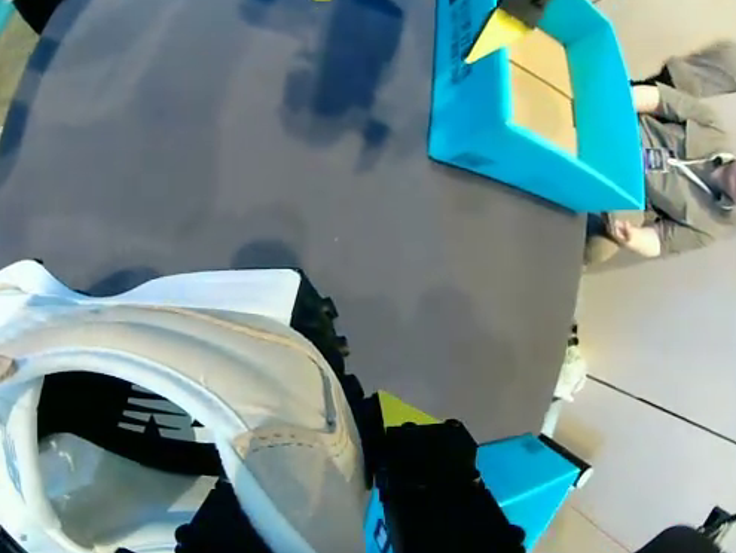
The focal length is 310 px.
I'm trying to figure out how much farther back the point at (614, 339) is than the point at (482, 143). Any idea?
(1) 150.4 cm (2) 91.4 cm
2
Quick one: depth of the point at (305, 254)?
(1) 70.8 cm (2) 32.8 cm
2
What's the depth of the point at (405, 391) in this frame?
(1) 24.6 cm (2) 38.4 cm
2
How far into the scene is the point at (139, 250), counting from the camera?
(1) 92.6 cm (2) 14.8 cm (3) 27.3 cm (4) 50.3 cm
3
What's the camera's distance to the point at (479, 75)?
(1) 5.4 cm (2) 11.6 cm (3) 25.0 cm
3
